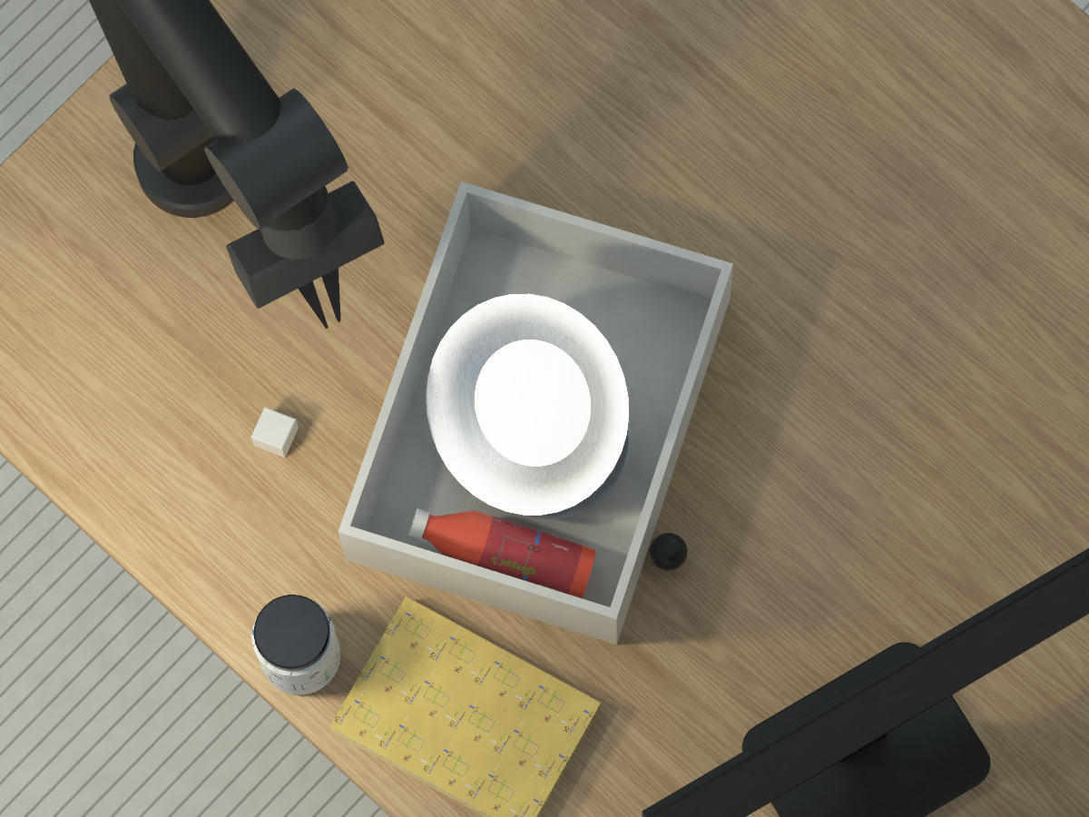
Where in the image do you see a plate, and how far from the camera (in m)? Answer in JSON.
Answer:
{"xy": [527, 404], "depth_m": 3.996}

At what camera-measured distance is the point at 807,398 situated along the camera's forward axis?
13.451 feet

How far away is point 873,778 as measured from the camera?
156.48 inches

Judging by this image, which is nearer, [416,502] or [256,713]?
[416,502]

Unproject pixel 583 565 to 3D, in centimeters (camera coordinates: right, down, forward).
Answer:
(4.1, 16.2, 398.6)

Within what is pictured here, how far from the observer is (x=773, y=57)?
420.9 cm

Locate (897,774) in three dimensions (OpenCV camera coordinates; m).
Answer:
(0.366, 0.379, 3.975)

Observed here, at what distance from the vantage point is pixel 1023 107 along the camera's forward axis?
418.7 centimetres

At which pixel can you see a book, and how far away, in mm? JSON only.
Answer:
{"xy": [465, 715], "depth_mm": 3985}

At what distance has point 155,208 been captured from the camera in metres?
4.174

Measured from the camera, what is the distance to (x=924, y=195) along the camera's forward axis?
13.652 feet

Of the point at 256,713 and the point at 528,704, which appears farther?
the point at 256,713

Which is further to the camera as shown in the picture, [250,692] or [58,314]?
[250,692]

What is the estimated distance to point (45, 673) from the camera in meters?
4.933

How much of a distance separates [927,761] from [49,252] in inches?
42.93

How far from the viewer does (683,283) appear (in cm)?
410.3

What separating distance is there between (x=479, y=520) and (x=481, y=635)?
13.2 cm

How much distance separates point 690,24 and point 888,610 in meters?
0.690

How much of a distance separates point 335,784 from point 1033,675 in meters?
1.185
